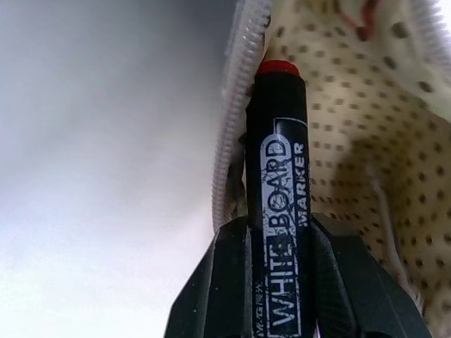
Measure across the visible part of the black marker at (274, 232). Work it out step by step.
Physical size ≈ 1.5 cm
Endpoints: (251, 233), (310, 231)
Size in pixels = sqrt((310 - 251)^2 + (233 - 231)^2) = 59 px
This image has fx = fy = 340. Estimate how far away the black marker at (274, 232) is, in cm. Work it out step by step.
Depth = focal length * physical size / size in pixels = 340 * 1.5 / 59 = 8.6 cm
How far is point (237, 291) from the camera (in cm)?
6.5
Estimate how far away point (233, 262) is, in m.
0.07
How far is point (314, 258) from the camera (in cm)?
8.8
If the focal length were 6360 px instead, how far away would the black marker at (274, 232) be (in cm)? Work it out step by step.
Depth = focal length * physical size / size in pixels = 6360 * 1.5 / 59 = 161.7 cm
